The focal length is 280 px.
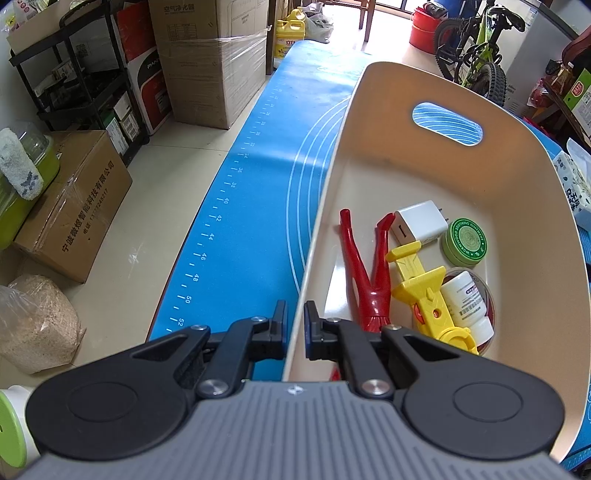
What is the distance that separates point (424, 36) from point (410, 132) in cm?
203.5

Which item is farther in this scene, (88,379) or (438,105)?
(438,105)

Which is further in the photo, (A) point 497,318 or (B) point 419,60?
(B) point 419,60

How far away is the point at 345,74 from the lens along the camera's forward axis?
38.6 cm

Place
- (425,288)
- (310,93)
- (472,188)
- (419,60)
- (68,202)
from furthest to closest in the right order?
1. (419,60)
2. (68,202)
3. (310,93)
4. (472,188)
5. (425,288)

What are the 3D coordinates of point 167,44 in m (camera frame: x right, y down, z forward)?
(-0.405, -0.625, 0.631)

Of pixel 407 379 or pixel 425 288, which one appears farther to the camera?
pixel 425 288

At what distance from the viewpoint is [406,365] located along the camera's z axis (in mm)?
65

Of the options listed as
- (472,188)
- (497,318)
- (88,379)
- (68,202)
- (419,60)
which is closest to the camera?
(88,379)

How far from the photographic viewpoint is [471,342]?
0.525ft

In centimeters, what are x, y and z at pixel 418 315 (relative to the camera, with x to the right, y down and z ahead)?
(9.1, 5.4, 18.5)

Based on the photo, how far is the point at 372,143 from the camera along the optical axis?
271mm

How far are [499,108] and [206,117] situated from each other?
3.128 feet

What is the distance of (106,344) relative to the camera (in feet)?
1.88

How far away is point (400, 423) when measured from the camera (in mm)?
43

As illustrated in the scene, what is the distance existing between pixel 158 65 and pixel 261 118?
2.514ft

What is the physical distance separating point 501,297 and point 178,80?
1022mm

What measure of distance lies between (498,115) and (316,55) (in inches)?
13.30

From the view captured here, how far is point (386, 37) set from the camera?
62.78 inches

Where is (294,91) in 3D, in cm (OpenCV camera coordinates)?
(-0.1, -21.3, 35.0)

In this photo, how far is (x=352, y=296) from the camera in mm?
220

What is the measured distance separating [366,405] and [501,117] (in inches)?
11.35

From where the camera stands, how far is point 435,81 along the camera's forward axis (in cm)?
19.9
